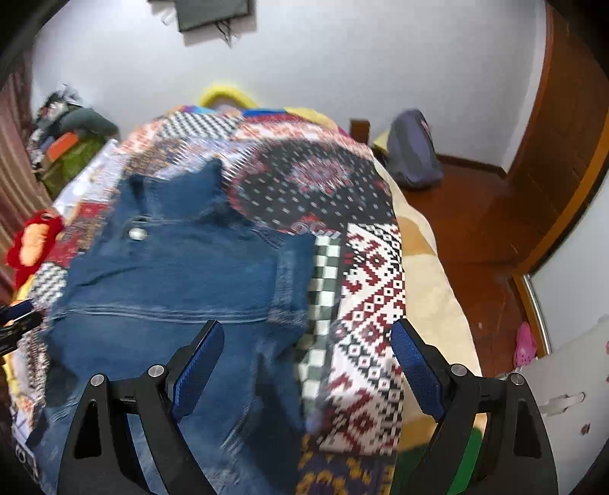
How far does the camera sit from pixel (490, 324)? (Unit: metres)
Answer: 0.728 metres
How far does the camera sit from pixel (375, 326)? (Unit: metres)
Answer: 0.206 metres
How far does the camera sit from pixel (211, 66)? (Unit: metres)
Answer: 0.900 metres
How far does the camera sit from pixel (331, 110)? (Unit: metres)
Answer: 1.193 metres
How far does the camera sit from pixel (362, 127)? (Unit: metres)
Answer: 0.683 metres
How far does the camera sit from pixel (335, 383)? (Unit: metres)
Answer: 0.181 metres
